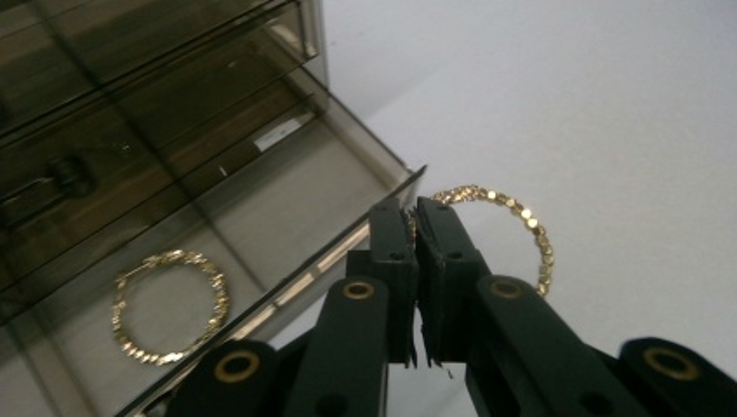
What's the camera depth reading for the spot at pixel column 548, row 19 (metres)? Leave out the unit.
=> 0.240
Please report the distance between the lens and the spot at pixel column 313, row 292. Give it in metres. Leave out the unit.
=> 0.160
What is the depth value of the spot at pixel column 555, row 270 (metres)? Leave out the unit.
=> 0.169
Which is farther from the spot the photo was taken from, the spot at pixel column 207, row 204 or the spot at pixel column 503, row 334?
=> spot at pixel column 207, row 204
